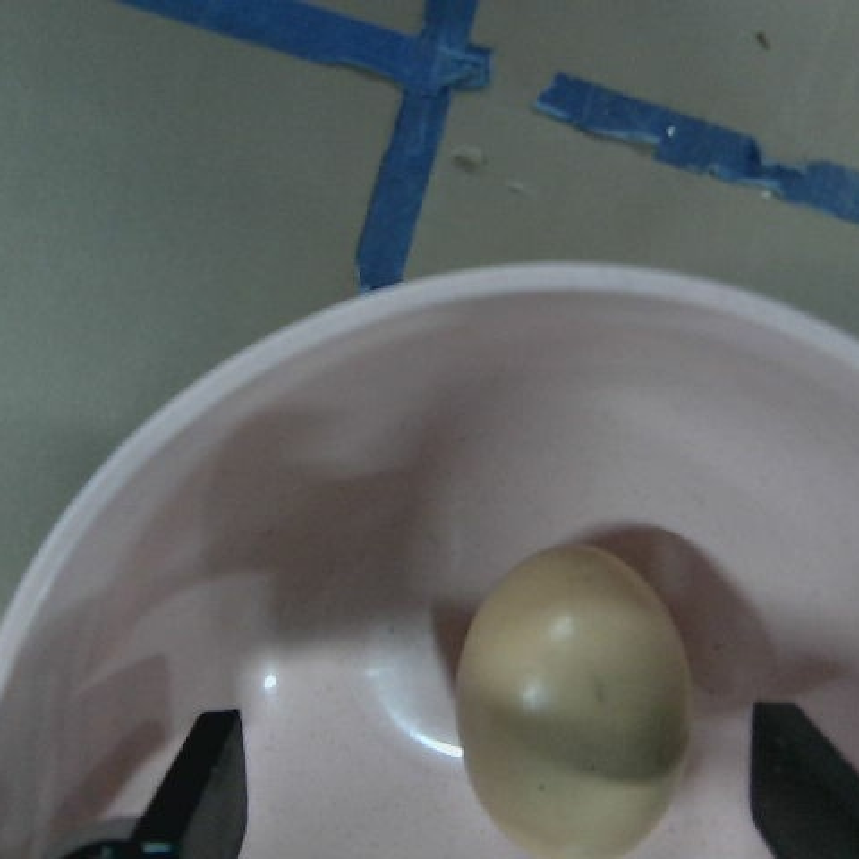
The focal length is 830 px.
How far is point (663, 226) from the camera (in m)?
0.164
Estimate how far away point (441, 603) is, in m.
0.167
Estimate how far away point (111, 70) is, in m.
0.154
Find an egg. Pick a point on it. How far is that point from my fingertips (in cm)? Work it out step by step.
Where the fingertips would meet: pixel (491, 729), depth ≈ 16.0 cm
Egg: pixel (571, 689), depth ≈ 13.5 cm
Ahead = object depth - fingertip depth = 13.5 - 16.0 = -2.5 cm
Right of the fingertips ≈ 1.1 cm
Down from the fingertips ≈ -1.6 cm
Total distance = √(ahead² + right² + down²) = √((-2.5)² + 1.1² + (-1.6)²) = 3.2 cm
